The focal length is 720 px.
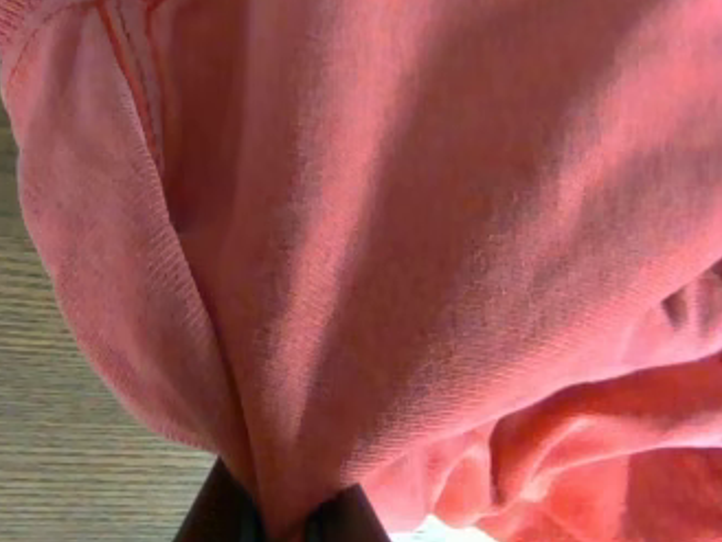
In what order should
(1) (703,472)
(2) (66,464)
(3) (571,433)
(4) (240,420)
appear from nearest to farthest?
(4) (240,420) < (2) (66,464) < (3) (571,433) < (1) (703,472)

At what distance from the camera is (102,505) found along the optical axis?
0.18 m

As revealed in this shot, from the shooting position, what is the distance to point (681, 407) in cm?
20.9

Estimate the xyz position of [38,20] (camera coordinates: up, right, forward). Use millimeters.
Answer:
(47, -61, 126)

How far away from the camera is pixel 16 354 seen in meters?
0.17

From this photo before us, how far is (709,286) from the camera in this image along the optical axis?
0.21 m

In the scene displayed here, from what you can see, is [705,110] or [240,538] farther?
[705,110]

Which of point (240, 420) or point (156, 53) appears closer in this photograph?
point (240, 420)

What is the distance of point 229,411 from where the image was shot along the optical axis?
0.324 ft

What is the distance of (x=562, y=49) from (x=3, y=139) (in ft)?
0.43

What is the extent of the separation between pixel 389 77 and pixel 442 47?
0.02 m

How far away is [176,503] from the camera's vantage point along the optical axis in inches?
7.40

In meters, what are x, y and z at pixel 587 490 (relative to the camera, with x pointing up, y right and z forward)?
(-0.061, 0.063, 0.210)

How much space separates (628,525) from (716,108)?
0.12 metres

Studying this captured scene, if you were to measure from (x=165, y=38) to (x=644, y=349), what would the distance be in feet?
0.49

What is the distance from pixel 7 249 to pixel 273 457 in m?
0.10

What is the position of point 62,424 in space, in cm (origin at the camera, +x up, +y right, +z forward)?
(-3.8, -7.4, 17.3)

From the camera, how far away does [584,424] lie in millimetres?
197

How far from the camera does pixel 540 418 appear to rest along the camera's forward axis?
7.60 inches

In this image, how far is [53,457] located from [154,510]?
1.20 inches

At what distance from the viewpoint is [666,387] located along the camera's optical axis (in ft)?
0.69

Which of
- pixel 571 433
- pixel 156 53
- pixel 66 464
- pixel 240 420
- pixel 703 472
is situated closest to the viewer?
pixel 240 420

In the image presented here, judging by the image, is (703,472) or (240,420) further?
(703,472)
